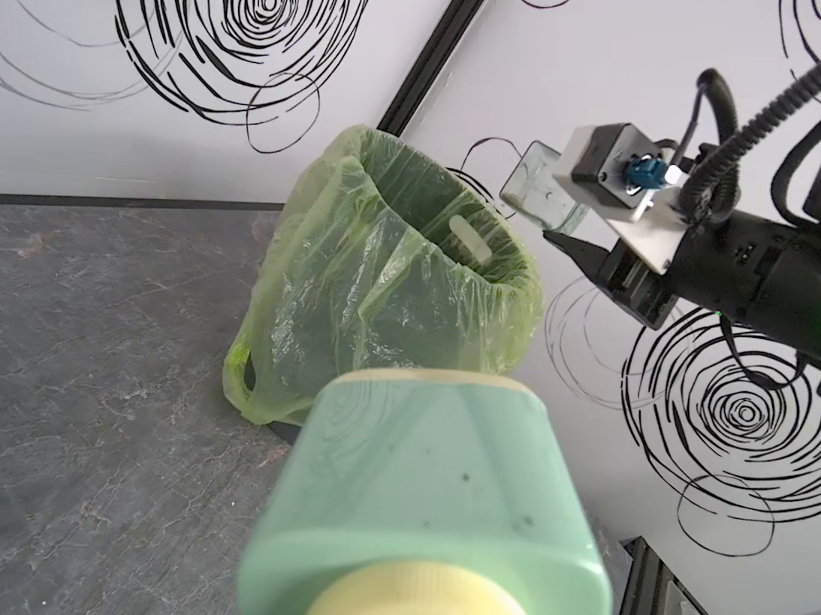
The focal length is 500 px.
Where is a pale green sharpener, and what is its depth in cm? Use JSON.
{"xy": [426, 471], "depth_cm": 8.1}
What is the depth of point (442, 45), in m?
0.783
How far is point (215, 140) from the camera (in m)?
0.644
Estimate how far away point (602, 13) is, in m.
0.685
